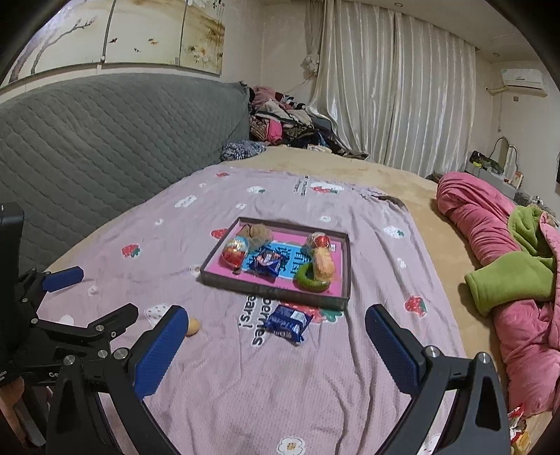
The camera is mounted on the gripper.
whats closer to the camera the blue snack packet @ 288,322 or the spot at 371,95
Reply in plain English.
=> Closer: the blue snack packet @ 288,322
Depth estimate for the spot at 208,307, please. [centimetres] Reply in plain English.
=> 37.5cm or so.
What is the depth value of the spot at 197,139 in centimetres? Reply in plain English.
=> The camera is 105.2cm from the spot at 197,139.
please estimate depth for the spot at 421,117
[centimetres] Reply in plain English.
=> Somewhere near 187.2cm.
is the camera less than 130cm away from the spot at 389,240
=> Yes
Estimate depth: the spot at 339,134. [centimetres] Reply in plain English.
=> The depth is 228.8cm.
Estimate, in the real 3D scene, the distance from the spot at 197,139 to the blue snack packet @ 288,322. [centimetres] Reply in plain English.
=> About 112.5cm, straight-line.
